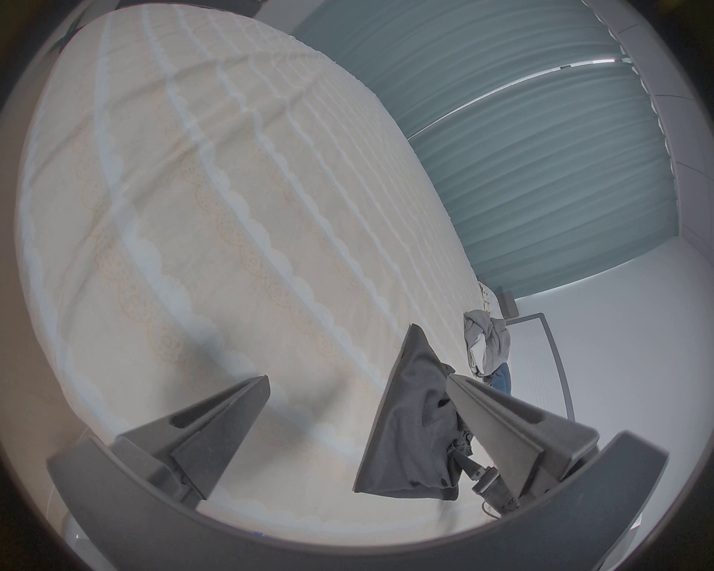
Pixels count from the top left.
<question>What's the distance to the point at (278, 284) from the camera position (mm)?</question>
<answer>roughly 141mm</answer>
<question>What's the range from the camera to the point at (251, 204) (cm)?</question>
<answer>roughly 14cm</answer>
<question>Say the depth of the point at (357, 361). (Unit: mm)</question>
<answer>roughly 181mm</answer>
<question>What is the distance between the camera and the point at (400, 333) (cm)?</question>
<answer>roughly 25cm</answer>
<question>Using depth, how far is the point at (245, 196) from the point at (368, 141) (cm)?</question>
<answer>roughly 40cm</answer>
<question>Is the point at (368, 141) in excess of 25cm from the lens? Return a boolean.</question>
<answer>true</answer>
